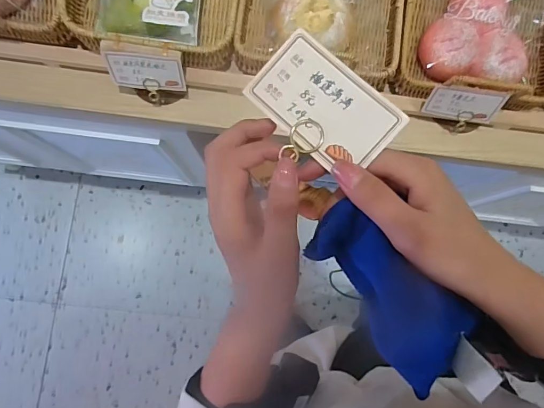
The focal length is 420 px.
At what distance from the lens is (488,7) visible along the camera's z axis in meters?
0.521

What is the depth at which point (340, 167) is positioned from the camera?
0.241m

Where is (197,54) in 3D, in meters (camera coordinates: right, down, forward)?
(-0.086, -0.177, 0.500)

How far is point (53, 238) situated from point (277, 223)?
1.258 m

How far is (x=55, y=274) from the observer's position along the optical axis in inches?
51.13

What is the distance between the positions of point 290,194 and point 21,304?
4.312 ft

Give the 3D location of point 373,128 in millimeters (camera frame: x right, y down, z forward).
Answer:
(60, -45, 246)

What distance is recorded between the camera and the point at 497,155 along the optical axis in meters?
0.579

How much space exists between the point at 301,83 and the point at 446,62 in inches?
13.36

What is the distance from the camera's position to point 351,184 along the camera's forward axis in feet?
0.787

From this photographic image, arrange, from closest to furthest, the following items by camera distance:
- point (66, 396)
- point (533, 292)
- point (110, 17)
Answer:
1. point (533, 292)
2. point (110, 17)
3. point (66, 396)

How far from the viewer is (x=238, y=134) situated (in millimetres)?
273

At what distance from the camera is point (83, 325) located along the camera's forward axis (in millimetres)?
1279

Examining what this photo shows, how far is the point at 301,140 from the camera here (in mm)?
256

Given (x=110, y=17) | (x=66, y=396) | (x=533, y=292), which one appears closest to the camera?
(x=533, y=292)

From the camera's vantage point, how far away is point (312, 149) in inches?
9.98

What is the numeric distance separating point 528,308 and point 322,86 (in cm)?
17.5

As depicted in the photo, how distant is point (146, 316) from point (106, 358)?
159 millimetres

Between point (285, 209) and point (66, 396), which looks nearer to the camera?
point (285, 209)

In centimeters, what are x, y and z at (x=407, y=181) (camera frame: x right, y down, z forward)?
(7.7, -1.3, 23.7)

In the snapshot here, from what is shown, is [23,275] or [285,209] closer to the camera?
[285,209]

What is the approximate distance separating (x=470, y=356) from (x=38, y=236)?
135.0 centimetres

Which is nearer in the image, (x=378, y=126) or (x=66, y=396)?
(x=378, y=126)
